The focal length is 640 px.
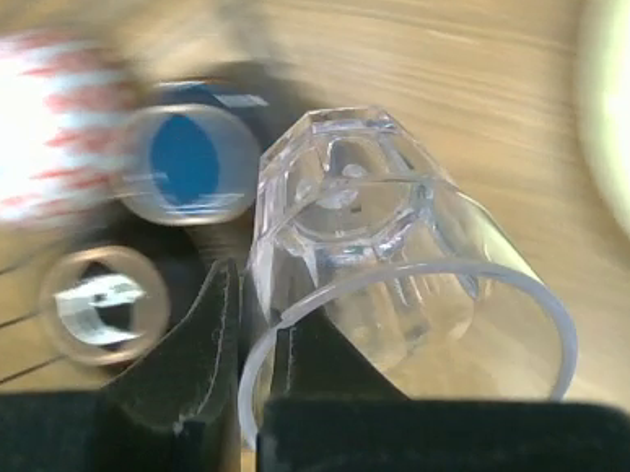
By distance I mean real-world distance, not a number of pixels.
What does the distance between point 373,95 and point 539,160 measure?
0.292 ft

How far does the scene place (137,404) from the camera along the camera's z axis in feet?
0.241

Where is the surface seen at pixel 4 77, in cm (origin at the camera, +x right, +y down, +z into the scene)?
(-15.2, -7.7, 30.2)

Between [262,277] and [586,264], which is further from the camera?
[586,264]

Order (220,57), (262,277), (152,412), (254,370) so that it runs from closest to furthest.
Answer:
1. (152,412)
2. (254,370)
3. (262,277)
4. (220,57)

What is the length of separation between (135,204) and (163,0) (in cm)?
14.9

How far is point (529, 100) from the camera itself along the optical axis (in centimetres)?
31.3

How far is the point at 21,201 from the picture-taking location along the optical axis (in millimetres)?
316

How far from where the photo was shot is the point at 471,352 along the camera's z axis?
249mm

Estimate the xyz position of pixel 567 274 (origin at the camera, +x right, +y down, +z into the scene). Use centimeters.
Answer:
(12.4, 1.9, 32.1)

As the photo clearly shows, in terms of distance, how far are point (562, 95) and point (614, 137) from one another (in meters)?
0.057

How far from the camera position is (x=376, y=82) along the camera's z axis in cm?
32.9

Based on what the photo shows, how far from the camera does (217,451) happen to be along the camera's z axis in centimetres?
6.5

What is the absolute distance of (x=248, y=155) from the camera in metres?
0.251

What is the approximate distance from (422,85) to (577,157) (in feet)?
0.272

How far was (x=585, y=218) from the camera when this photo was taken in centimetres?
31.4

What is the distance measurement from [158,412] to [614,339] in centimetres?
29.9

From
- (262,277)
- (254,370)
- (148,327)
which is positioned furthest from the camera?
(148,327)

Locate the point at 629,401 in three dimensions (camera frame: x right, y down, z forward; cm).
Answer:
(15.4, 8.1, 32.2)

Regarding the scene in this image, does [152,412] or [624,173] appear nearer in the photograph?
[152,412]

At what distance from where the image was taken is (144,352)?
0.286m

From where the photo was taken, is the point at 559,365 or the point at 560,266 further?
the point at 560,266

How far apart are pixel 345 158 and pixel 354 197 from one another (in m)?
0.015
